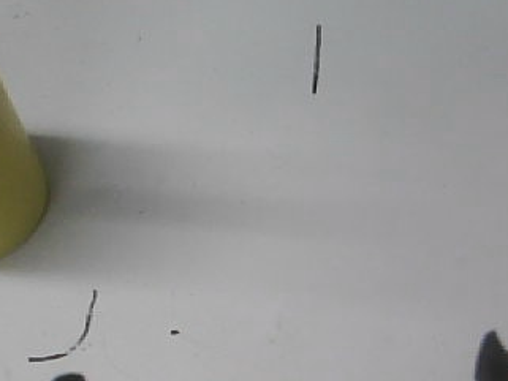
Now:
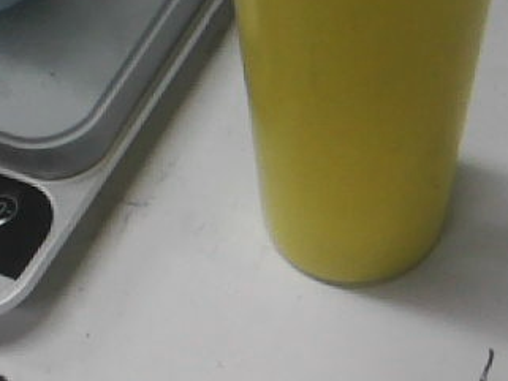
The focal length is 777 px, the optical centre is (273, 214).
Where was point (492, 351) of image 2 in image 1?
[96, 291]
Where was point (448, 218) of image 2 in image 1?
[53, 189]
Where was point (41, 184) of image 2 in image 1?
out of view
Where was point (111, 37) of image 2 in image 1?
out of view
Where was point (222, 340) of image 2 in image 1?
out of view
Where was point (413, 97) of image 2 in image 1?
out of view
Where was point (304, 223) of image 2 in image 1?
out of view
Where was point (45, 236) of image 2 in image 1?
out of view
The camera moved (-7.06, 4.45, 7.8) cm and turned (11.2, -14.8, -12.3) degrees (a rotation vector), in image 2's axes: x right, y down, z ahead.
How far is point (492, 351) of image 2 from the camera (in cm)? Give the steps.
Match in image 1: (96, 291)
Lens distortion: small
Corrected for the turn = (96, 291) rotated by (-11.2, 14.8, 12.3) degrees = (267, 426)
Parallax in x = 267 - 492 = -225 px
Pixels from centre = 267 - 273 = -6 px
Depth = (focal length · move right - pixels from centre · move ahead) / parallax = (777 · (-7.06) - (-6) · 7.8) / (-225) = (-5485.62 - (-46.8)) / (-225) = -5438.82 / (-225) = 24.2 cm
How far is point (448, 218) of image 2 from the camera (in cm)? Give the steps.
Match in image 1: (53, 189)
Lens distortion: small
Corrected for the turn = (53, 189) rotated by (-11.2, 14.8, 12.3) degrees = (251, 316)
Parallax in x = 251 - 448 = -197 px
Pixels from centre = 251 - 273 = -22 px
Depth = (focal length · move right - pixels from centre · move ahead) / parallax = (777 · (-7.06) - (-22) · 7.8) / (-197) = (-5485.62 - (-171.6)) / (-197) = -5314.02 / (-197) = 27.0 cm
